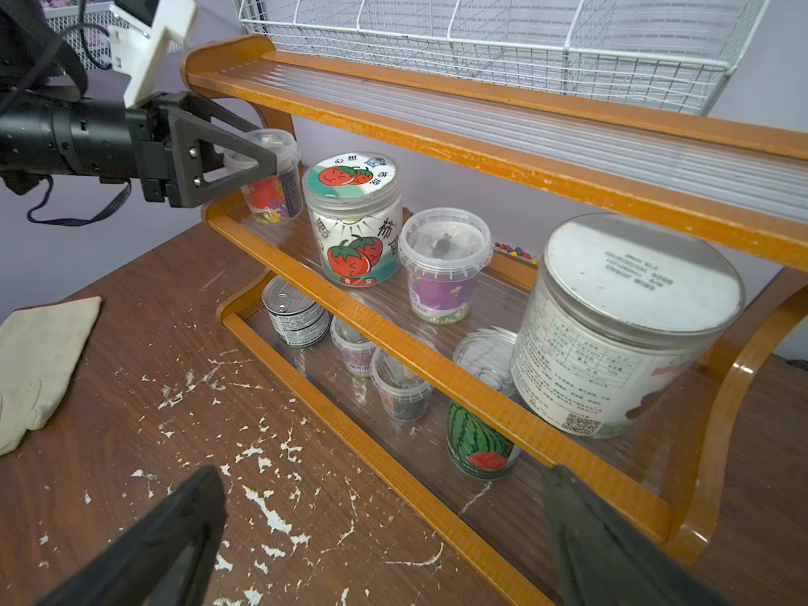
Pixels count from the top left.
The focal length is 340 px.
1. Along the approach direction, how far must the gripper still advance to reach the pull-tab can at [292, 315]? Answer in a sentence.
Ignoring sideways offset, the pull-tab can at [292, 315] is ahead of the fingertips along the gripper's axis by 286mm.
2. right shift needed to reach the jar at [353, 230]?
Nope
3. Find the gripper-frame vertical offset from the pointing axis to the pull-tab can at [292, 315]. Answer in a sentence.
The up/down move of the end effector in its own frame that lines it up with the pull-tab can at [292, 315] is 112mm down.
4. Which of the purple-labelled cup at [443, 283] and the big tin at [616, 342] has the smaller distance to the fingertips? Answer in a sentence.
Between the purple-labelled cup at [443, 283] and the big tin at [616, 342], the closer to the fingers is the big tin.
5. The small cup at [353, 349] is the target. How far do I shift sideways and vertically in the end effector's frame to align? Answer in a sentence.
In the gripper's frame, pointing the fingers straight at the small cup at [353, 349] calls for a shift of 30mm to the left and 123mm down.
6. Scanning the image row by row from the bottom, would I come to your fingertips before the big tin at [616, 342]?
Yep.
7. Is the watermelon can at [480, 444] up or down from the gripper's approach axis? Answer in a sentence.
For pointing at the watermelon can at [480, 444], the required vertical shift in the end effector's frame is down.
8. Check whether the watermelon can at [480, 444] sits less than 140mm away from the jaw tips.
Nope
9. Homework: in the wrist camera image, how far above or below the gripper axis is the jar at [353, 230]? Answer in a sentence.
The up/down move of the end effector in its own frame that lines it up with the jar at [353, 230] is 10mm up.
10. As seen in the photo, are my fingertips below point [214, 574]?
Nope.
